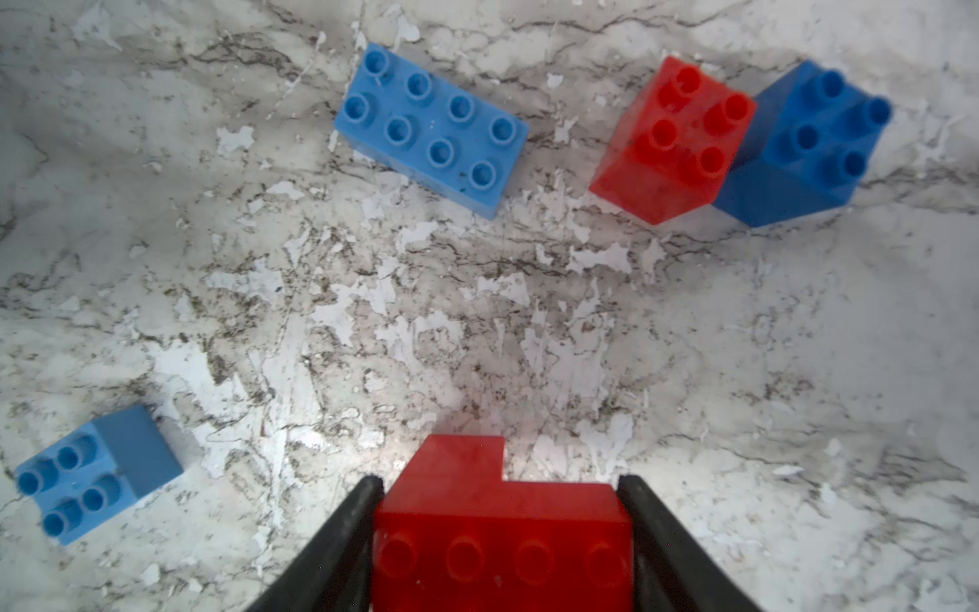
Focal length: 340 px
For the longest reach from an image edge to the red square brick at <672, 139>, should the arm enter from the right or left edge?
left

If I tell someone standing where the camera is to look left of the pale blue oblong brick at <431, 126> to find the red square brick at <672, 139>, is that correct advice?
no

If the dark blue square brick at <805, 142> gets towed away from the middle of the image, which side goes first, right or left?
right

